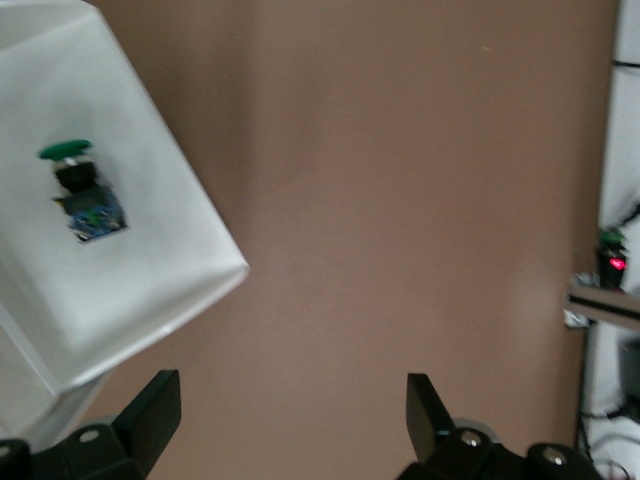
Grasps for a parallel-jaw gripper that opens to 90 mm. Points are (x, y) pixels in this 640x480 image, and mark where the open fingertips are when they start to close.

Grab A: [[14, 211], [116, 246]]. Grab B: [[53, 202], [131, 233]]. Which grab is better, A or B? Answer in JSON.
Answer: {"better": "B", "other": "slips"}

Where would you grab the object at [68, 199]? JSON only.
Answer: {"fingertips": [[51, 200], [120, 179]]}

